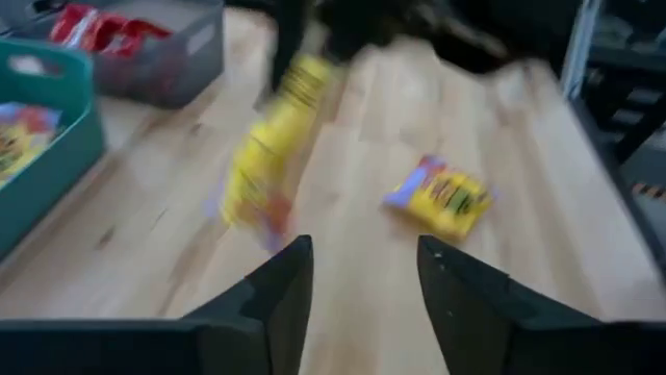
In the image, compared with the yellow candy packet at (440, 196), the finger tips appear lower.
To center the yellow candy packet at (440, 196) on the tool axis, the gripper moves 8.0 cm to the right and 4.9 cm down.
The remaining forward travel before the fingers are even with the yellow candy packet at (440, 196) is 17.7 cm.
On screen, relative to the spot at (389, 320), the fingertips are higher.
